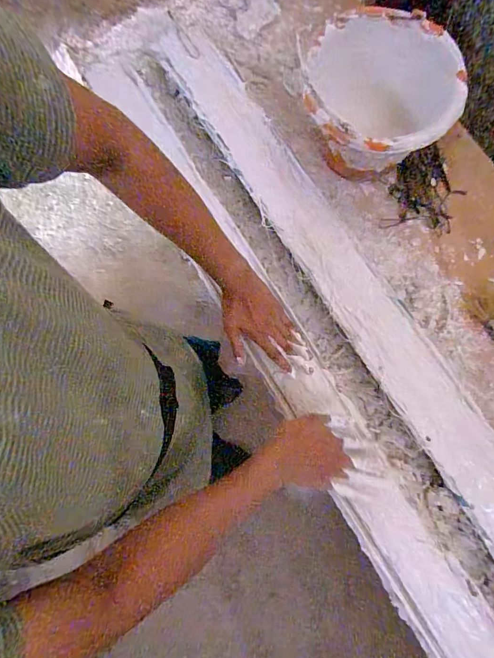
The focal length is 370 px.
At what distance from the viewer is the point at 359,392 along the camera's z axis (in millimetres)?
610

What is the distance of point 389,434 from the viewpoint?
58.0 centimetres

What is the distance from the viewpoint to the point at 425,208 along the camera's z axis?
69.5 cm

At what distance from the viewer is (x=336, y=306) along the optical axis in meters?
0.59

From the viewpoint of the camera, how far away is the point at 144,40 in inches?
32.51

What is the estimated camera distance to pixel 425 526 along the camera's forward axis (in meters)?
0.52

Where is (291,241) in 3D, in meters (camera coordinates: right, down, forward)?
(0.080, -0.145, 0.630)

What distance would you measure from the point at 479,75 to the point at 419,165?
807 mm

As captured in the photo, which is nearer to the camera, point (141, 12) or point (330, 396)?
point (330, 396)

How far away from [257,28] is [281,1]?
82mm

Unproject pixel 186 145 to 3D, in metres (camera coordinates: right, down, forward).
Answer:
(-0.115, -0.363, 0.772)

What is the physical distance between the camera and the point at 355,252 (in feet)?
2.01

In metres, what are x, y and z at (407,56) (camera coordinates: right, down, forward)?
(0.263, -0.437, 0.605)

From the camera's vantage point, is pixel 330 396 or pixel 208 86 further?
pixel 208 86

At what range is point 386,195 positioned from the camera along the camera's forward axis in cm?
70.7

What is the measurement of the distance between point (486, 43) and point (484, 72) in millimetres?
83

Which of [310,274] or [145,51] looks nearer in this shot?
[310,274]

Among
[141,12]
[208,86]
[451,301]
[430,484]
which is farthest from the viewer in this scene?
[141,12]

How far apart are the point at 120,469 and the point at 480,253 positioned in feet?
2.27

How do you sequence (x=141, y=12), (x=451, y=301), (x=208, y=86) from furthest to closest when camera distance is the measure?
(x=141, y=12), (x=208, y=86), (x=451, y=301)

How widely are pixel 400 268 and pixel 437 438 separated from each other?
1.013 ft

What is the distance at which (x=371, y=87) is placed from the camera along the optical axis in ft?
2.15

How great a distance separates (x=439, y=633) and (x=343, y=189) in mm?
738
